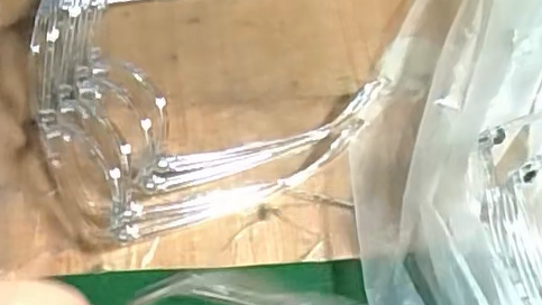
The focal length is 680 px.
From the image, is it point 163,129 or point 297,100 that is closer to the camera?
point 163,129

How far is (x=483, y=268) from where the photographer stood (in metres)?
0.31

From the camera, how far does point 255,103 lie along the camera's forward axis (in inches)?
14.69

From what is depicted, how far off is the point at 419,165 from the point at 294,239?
0.07 metres

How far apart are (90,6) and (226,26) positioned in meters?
0.08

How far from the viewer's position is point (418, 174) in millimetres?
343

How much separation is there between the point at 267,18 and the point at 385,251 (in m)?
0.15

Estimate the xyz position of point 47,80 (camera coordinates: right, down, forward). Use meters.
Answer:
(-0.117, -0.038, 0.343)

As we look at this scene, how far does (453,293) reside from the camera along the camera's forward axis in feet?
1.03

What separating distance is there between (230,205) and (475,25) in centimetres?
16.8

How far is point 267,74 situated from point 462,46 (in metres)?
0.11

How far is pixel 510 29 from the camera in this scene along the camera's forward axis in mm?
375

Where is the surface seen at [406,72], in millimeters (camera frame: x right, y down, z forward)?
(76, -47, 395)

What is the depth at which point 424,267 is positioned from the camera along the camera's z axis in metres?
0.33

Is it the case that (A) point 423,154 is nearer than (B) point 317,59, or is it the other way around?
(A) point 423,154

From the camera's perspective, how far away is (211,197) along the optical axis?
33.6cm

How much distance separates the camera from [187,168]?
0.33 meters

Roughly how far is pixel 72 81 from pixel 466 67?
206mm

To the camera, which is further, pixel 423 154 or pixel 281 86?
pixel 281 86

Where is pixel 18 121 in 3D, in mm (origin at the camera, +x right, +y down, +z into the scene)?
(-132, -16, 343)

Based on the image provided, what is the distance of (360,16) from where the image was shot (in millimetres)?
404
